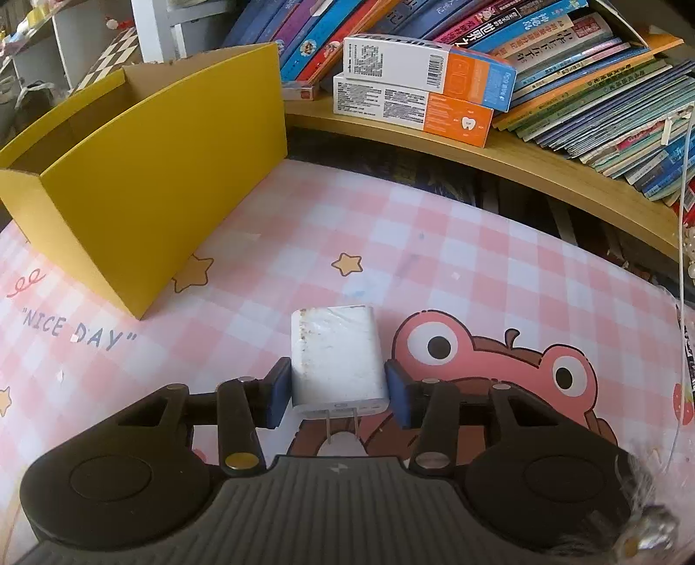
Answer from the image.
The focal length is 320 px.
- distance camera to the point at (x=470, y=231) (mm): 236
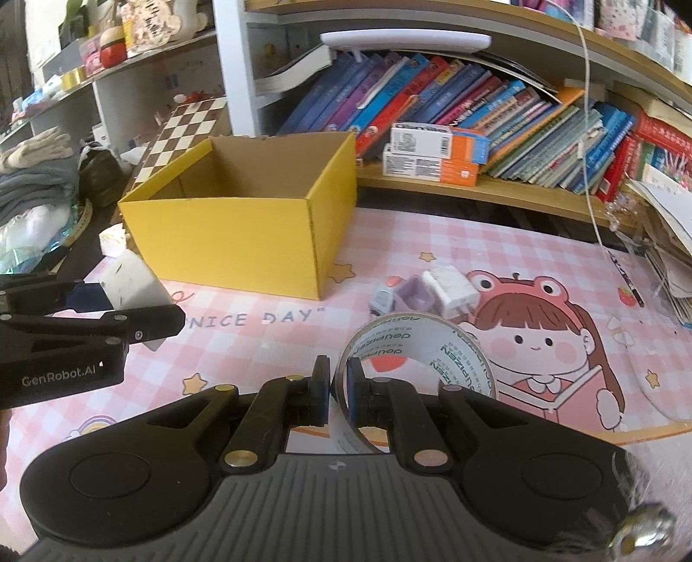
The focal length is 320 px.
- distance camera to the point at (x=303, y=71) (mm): 400
